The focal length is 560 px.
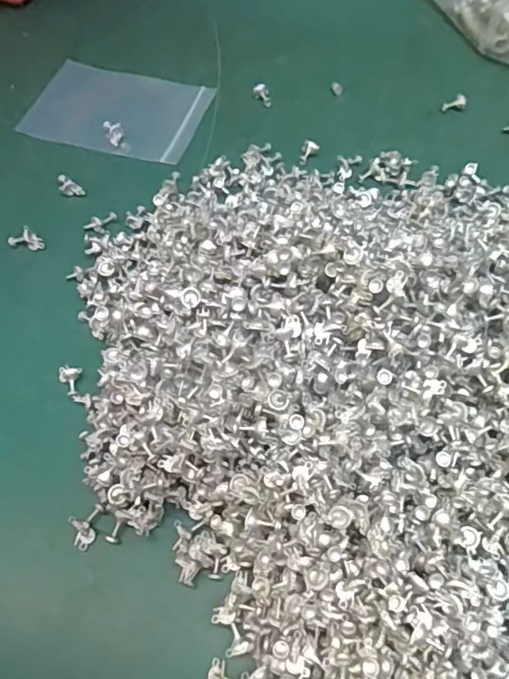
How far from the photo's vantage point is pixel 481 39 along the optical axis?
41.3 centimetres

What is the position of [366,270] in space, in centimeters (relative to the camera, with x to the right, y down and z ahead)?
(4.9, -3.0, 24.3)

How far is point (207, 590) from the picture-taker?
0.238 metres

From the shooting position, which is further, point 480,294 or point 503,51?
point 503,51

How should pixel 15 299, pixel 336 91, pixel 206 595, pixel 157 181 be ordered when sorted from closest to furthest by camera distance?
pixel 206 595, pixel 15 299, pixel 157 181, pixel 336 91

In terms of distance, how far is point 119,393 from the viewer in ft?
0.844

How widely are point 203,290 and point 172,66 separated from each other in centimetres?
26.3

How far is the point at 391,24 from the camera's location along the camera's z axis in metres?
0.445

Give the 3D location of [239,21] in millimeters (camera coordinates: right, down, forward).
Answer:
(-12, -254, 456)

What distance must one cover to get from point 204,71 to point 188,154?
0.310ft

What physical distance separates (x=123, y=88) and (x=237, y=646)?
1.248 ft

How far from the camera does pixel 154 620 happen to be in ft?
0.762

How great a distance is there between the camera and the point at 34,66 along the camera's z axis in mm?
435

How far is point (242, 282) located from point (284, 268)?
2.3 centimetres

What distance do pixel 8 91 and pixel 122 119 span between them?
97mm

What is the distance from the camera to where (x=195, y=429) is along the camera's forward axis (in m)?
0.239

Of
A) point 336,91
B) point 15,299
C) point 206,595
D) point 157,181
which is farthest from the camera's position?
point 336,91

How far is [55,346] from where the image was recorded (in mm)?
309

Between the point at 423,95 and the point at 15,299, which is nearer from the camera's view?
the point at 15,299

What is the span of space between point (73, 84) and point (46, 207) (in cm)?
11.9

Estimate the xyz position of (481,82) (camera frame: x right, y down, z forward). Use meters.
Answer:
(0.162, -0.182, 0.401)

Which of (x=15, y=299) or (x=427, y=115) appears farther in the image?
(x=427, y=115)

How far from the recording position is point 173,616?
23.3 centimetres
